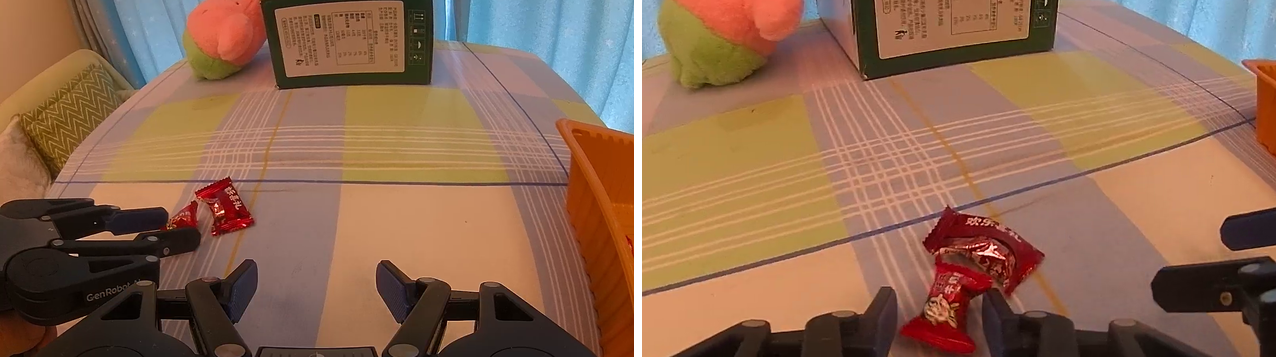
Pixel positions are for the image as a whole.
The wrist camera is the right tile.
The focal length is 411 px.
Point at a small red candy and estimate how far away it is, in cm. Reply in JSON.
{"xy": [944, 317], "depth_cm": 15.3}
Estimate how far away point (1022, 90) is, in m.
0.33
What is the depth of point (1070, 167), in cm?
24.9
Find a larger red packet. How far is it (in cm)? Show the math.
Location: (991, 254)
Endpoints: (937, 223), (1030, 273)
Apparent size = √((1030 − 937)² + (273 − 223)²) = 106 px
Real size ≈ 5.0 cm
Distance = focal length × real size ÷ apparent size = 411 × 5.0 ÷ 106 = 19.4 cm
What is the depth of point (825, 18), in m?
0.45
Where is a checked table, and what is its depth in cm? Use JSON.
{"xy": [733, 191], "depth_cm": 23.0}
